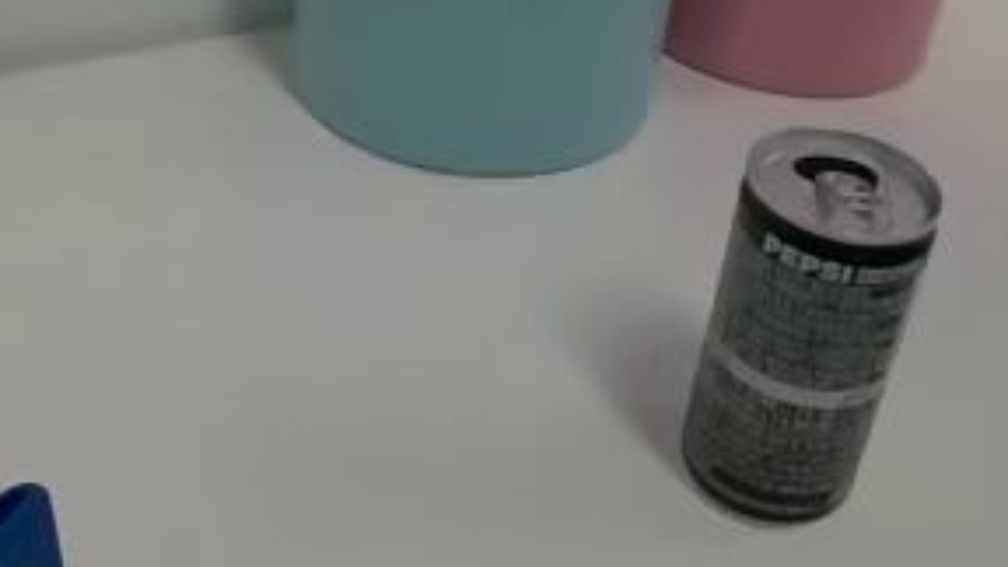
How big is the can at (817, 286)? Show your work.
True size: about 11.4 cm
Edge pixels: (760, 520), (856, 133)
Apparent size = sqrt((856 - 760)^2 + (520 - 133)^2) = 399 px
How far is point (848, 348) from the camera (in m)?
0.362
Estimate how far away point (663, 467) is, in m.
0.411
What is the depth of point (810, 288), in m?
0.352
